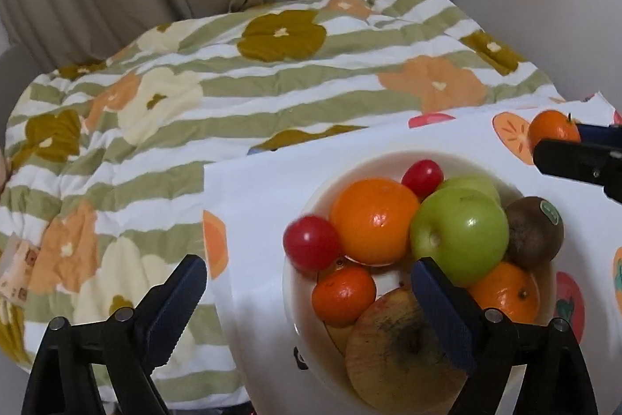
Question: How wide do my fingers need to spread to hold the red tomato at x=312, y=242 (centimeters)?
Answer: about 3.0 cm

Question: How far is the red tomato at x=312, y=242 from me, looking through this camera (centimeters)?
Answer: about 14.2 cm

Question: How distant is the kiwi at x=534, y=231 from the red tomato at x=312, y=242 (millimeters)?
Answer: about 131 mm

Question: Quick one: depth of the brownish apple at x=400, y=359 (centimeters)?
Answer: about 9.6 cm

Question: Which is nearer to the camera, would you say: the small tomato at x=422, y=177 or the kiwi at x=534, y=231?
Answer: the kiwi

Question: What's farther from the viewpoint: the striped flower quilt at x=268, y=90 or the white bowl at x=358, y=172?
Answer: the striped flower quilt

